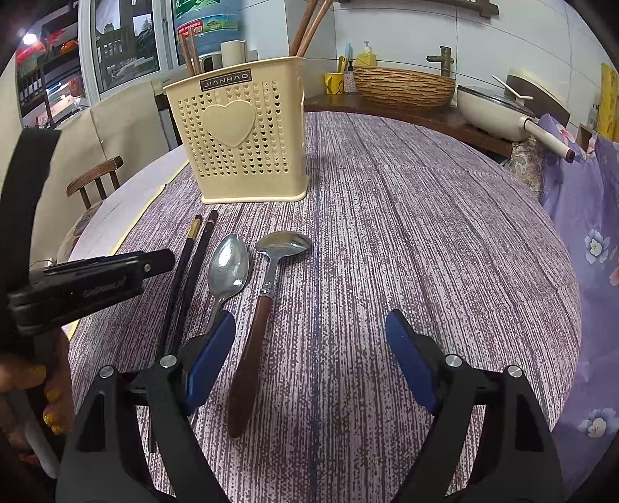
Query: depth of the point at (400, 180)
Options: 28 cm | 15 cm
Result: 28 cm
Query: between the point at (240, 245) and the point at (347, 392) which is further from camera
Options: the point at (347, 392) | the point at (240, 245)
Result: the point at (240, 245)
Query: The point at (183, 378) — depth?
Options: 6 cm | 4 cm
Result: 6 cm
Query: What's the range from the camera to the point at (312, 193)?
Options: 27 cm | 43 cm
Result: 27 cm
Query: is the point at (222, 327) further away than 5.7 cm from cam
Options: No | Yes
Result: Yes
Query: How far is the point at (183, 378) located from the point at (400, 180)?
Options: 30 cm | 8 cm | 15 cm
Result: 30 cm
